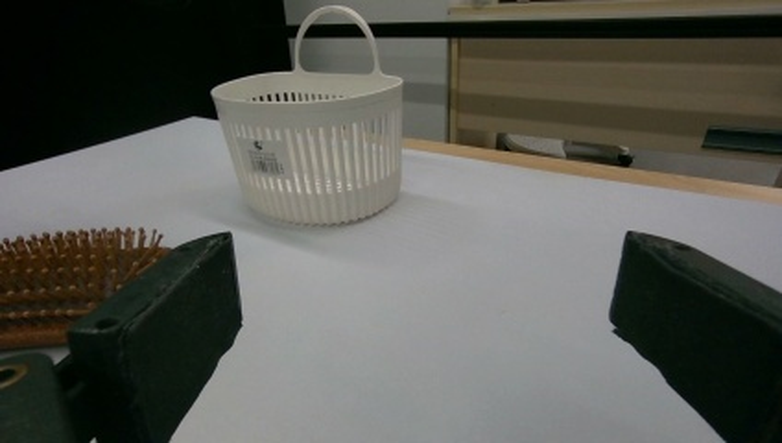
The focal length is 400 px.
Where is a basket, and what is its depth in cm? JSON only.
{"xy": [310, 124], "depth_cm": 27.6}
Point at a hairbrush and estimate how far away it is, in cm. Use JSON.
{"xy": [67, 268], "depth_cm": 23.3}
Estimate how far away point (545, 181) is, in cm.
37.9
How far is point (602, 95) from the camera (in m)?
1.238
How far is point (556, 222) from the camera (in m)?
0.312
